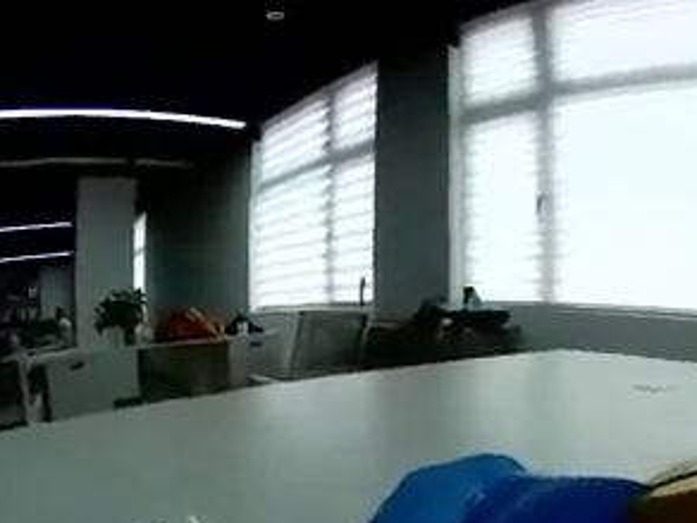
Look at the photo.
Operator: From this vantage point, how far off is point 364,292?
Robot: 3.93 m.
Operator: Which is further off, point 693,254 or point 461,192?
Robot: Point 461,192.
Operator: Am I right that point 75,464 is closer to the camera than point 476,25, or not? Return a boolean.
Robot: True
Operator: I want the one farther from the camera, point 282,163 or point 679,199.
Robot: Point 282,163.
